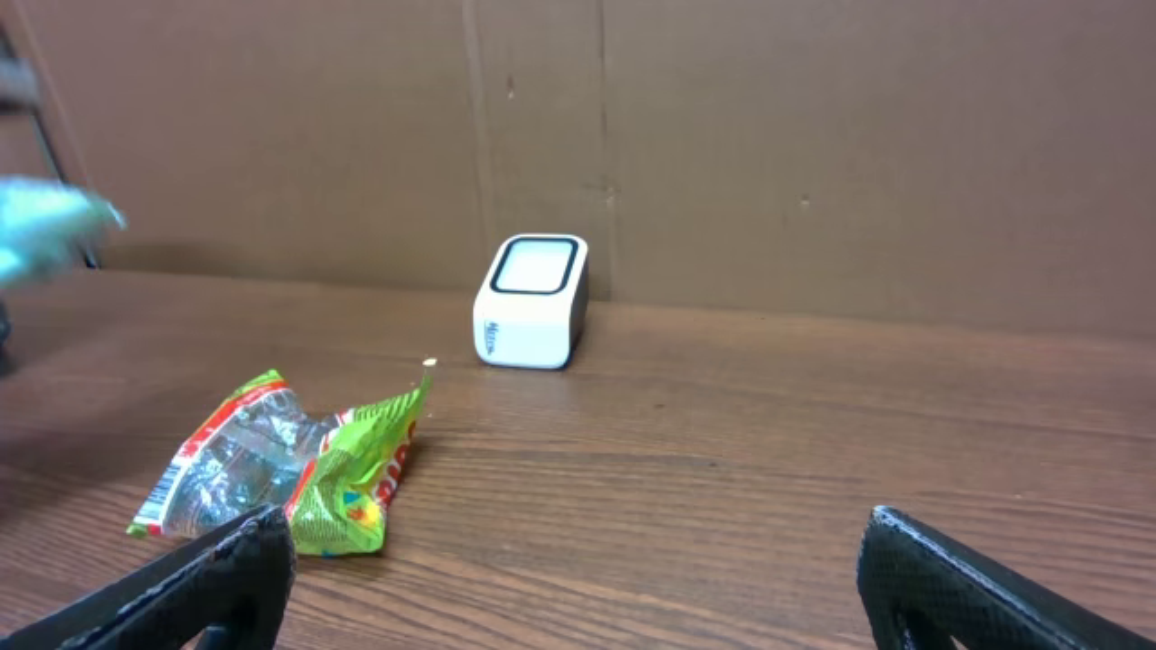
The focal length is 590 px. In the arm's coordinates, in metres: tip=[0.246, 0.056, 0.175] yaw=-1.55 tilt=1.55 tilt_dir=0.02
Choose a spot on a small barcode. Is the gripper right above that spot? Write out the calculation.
Small barcode: pixel (150, 513)
Spot straight below the gripper: below the picture
Error right in the picture ≈ -0.246 m
Error up in the picture ≈ 0.176 m
Picture right, in the arm's axes = (cos(yaw), sin(yaw)) = (cos(-1.55), sin(-1.55)) = (0.021, -1.000)
Picture up, in the arm's axes = (-sin(yaw), cos(yaw)) = (1.000, 0.021)
Move = error right × picture right + error up × picture up = -0.246 × (0.021, -1.000) + 0.176 × (1.000, 0.021) = (0.171, 0.250) m
New position = tip + move = (0.246, 0.056) + (0.171, 0.250) = (0.417, 0.306) m
Distance to move = √(0.171² + 0.250²) = 0.303 m
Lined up (within 0.02 m)? 0.303 ≥ 0.02, so no
